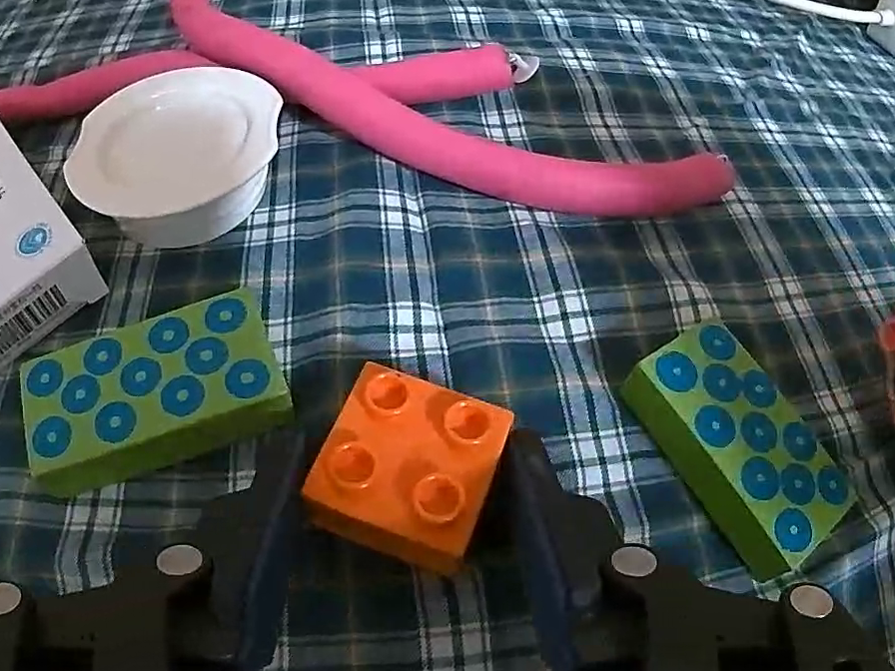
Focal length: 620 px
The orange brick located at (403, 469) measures 3.1 centimeters across.
